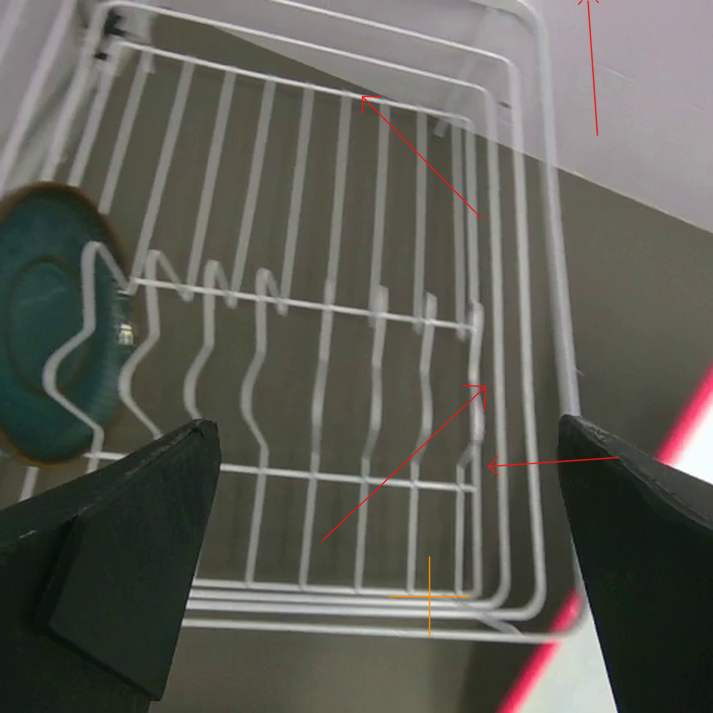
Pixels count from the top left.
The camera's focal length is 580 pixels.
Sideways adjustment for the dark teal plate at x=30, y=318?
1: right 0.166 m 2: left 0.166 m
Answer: 2
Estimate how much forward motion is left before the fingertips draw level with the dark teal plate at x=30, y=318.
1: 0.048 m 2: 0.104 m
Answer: 2
